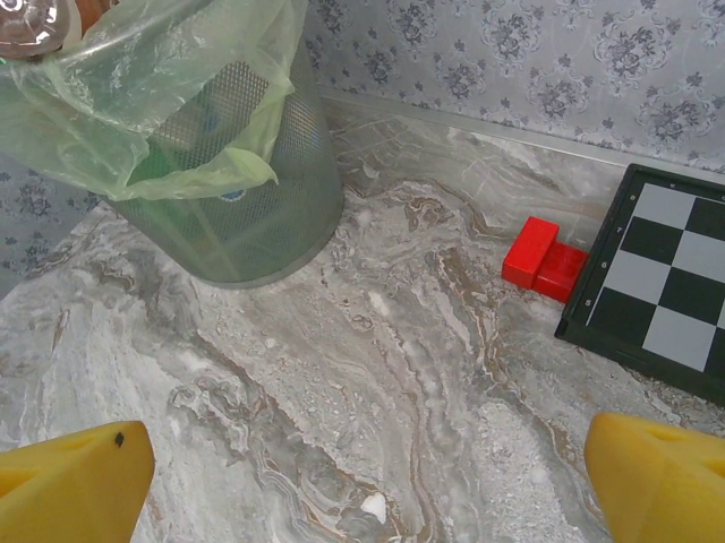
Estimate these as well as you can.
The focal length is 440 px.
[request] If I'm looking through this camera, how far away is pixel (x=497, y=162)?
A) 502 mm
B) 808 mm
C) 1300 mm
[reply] A) 502 mm
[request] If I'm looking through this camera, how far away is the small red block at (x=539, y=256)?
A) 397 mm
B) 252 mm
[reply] A) 397 mm
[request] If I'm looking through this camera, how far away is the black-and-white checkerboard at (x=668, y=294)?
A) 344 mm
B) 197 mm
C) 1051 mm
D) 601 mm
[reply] A) 344 mm
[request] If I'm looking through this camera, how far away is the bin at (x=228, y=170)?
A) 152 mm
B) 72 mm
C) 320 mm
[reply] C) 320 mm
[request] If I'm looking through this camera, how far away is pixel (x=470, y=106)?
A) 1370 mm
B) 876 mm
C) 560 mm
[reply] C) 560 mm
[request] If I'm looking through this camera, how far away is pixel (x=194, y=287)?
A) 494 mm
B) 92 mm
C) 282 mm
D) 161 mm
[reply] A) 494 mm
